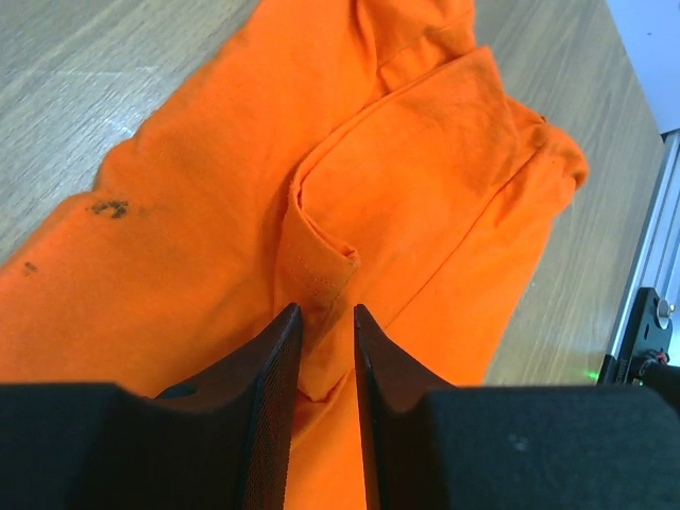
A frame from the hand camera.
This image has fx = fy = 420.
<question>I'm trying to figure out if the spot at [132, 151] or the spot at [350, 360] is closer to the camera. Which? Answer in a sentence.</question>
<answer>In the comparison between the spot at [132, 151] and the spot at [350, 360], the closer to the camera is the spot at [132, 151].</answer>
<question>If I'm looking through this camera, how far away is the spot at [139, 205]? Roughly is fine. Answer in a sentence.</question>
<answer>Along the camera's viewing axis, the spot at [139, 205] is 128 mm out.</answer>
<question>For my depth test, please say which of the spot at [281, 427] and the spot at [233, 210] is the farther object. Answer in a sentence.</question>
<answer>For the spot at [281, 427] versus the spot at [233, 210], the deeper object is the spot at [233, 210].</answer>
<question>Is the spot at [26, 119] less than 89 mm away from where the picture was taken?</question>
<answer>No.</answer>
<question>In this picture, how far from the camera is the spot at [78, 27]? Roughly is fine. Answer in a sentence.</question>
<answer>The spot at [78, 27] appears at a camera distance of 133 mm.</answer>
